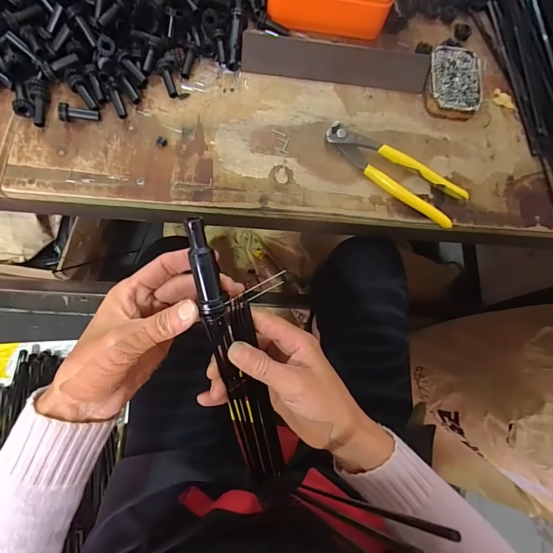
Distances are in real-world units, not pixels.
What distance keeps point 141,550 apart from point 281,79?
53.1cm

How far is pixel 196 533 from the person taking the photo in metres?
0.367

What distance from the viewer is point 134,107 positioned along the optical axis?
15.10 inches

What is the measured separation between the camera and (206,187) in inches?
14.55

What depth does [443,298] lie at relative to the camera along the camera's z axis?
3.261ft

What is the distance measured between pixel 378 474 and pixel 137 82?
44.8 centimetres

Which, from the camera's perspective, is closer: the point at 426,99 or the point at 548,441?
the point at 426,99

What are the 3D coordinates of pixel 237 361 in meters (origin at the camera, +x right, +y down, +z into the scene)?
(-0.030, 0.066, 0.272)

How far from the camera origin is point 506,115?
43.0 cm

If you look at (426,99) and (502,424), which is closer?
(426,99)

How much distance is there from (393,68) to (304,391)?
0.390 metres

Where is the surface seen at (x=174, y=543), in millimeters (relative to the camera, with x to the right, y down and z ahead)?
(-105, 274, 363)

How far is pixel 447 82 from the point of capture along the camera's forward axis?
415 millimetres

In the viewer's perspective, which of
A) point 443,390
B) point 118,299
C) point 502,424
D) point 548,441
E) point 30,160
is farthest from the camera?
point 443,390

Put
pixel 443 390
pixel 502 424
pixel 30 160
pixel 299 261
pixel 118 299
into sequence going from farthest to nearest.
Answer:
pixel 299 261
pixel 443 390
pixel 502 424
pixel 30 160
pixel 118 299

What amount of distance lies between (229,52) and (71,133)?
0.196 m

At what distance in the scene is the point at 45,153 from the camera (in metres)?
0.359

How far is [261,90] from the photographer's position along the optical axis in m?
0.409

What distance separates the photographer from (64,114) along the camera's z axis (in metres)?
0.359

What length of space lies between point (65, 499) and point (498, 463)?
0.624 metres

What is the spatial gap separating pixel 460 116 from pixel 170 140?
33.2 cm

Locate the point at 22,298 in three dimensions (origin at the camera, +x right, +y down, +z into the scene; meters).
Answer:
(-0.736, 0.063, 1.022)
